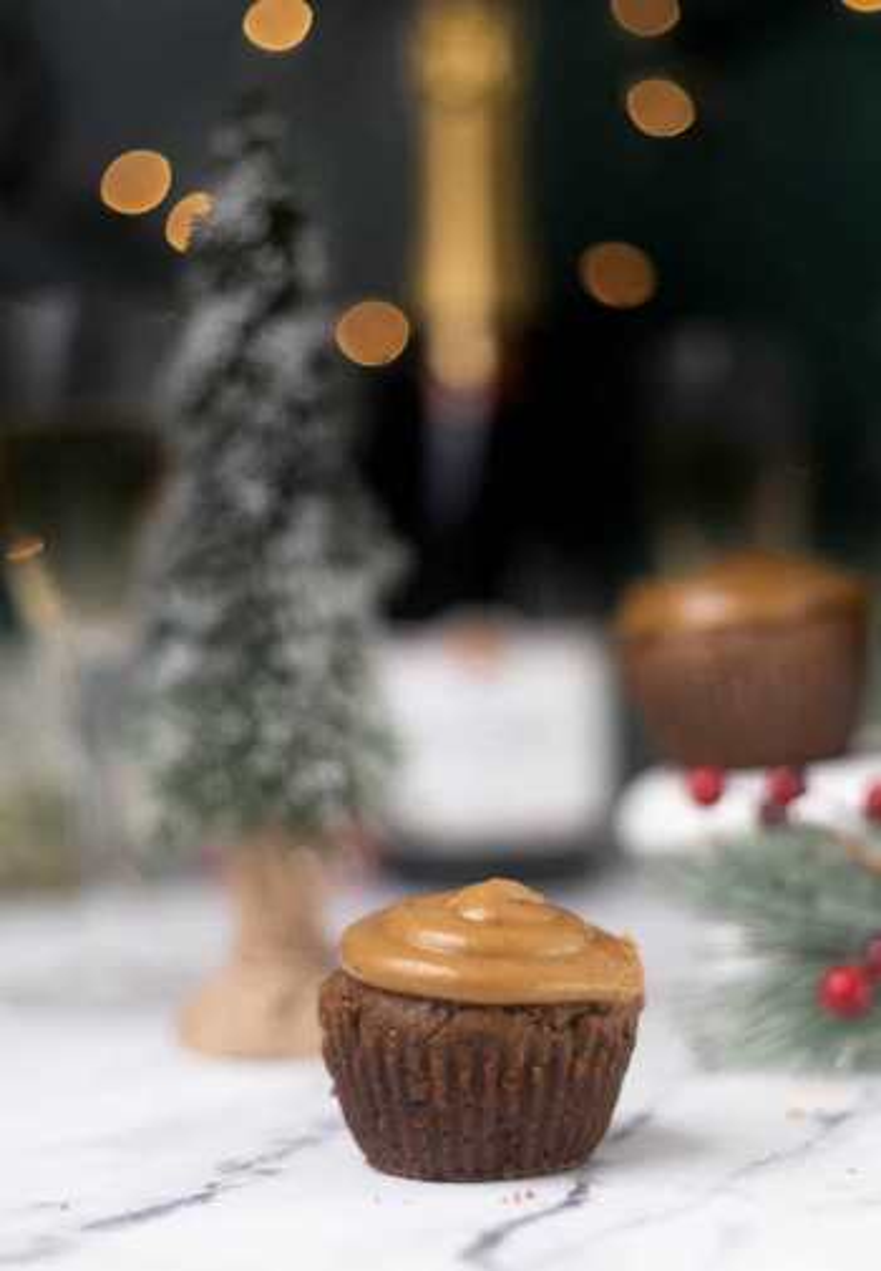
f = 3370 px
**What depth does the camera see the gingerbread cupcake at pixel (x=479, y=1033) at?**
28.1 in

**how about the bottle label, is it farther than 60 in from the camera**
No

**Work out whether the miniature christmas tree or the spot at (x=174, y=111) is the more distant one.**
The spot at (x=174, y=111)

